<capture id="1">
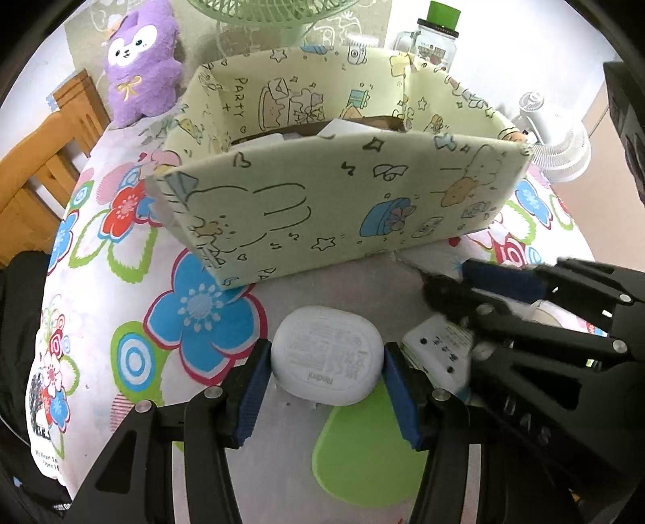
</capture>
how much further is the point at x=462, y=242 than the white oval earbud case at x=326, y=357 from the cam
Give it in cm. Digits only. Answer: 8
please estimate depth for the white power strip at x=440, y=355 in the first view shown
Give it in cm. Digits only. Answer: 11
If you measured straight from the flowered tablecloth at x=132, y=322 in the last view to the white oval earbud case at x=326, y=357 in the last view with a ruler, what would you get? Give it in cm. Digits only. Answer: 14
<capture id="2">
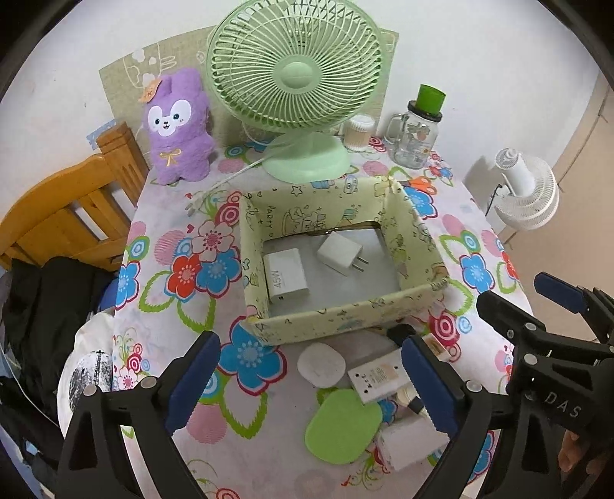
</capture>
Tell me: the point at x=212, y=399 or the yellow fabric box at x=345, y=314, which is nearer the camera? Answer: yellow fabric box at x=345, y=314
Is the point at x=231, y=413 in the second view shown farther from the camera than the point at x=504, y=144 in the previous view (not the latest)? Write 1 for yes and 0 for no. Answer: 1
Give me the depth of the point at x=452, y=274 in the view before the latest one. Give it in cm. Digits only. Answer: 17
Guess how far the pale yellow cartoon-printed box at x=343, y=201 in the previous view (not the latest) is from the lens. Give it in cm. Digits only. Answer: 10
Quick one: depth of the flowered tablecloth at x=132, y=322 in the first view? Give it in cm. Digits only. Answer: 13
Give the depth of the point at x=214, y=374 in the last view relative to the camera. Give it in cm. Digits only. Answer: 24
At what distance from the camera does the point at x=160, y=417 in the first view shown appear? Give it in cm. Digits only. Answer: 6
